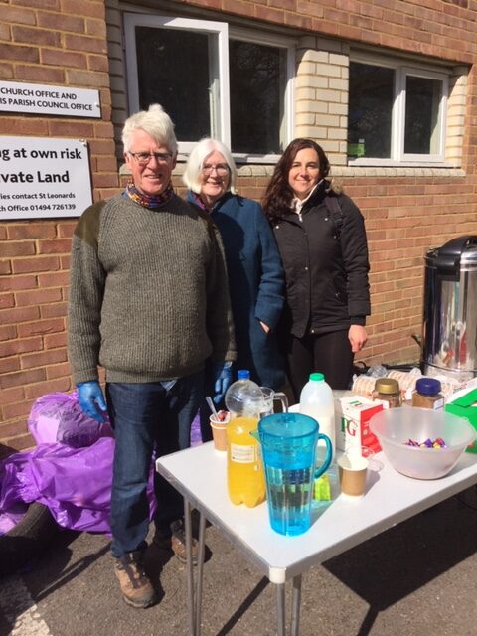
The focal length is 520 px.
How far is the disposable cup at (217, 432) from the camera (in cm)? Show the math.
Opposite edges: (218, 419), (218, 451)
True span ≈ 11.8 cm
Span in pixels = 451 - 419 = 32 px
Distance = focal length · true span / span in pixels = 520 · 11.8 / 32 = 191.8 cm
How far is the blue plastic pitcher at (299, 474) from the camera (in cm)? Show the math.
Opposite edges: (283, 413), (302, 534)
True span ≈ 32.9 cm
Span in pixels = √((302 - 283)² + (534 - 413)²) = 122 px
Distance = focal length · true span / span in pixels = 520 · 32.9 / 122 = 140.2 cm
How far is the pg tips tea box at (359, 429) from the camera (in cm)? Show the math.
Opposite edges: (362, 396), (362, 456)
True span ≈ 21.2 cm
Span in pixels = 456 - 396 = 60 px
Distance = focal length · true span / span in pixels = 520 · 21.2 / 60 = 183.7 cm
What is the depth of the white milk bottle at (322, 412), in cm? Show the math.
Opposite edges: (314, 372), (332, 458)
True span ≈ 28.9 cm
Span in pixels = √((332 - 314)² + (458 - 372)²) = 88 px
Distance = focal length · true span / span in pixels = 520 · 28.9 / 88 = 170.8 cm
